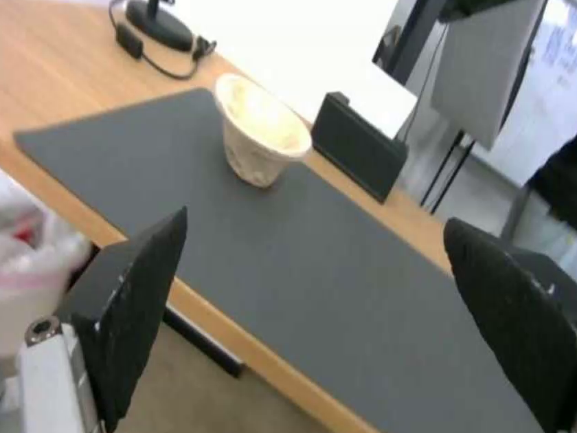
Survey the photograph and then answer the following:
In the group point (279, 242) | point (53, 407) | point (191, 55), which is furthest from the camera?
point (191, 55)

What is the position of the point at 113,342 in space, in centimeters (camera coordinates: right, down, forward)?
(-4.3, 2.3, 8.1)

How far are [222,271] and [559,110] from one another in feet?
9.767

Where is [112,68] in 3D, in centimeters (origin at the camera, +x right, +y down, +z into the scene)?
(-27.1, -17.1, 51.7)

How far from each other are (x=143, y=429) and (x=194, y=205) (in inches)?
32.48

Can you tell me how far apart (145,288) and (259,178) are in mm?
368

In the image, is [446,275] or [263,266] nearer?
[263,266]

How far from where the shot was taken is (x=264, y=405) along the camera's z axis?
1.209 meters

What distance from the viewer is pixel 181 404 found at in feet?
3.517

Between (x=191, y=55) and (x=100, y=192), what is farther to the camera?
(x=191, y=55)

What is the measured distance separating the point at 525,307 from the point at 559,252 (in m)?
1.423

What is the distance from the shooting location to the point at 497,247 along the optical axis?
0.098 metres

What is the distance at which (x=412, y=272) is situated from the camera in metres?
0.556

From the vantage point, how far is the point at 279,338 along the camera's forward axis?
0.313m

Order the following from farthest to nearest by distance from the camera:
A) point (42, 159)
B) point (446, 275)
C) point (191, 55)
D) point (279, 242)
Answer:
1. point (191, 55)
2. point (446, 275)
3. point (279, 242)
4. point (42, 159)

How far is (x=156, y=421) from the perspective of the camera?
100.1 centimetres

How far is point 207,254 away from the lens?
341mm

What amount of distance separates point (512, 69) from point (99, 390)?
195.2 centimetres

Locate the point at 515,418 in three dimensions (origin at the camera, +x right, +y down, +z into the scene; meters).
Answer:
(0.286, 0.192, 0.411)

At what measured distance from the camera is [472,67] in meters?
1.804

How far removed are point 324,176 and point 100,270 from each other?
0.586 metres

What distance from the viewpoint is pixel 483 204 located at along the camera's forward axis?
2.943 m

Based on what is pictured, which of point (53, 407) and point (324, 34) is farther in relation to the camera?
point (324, 34)
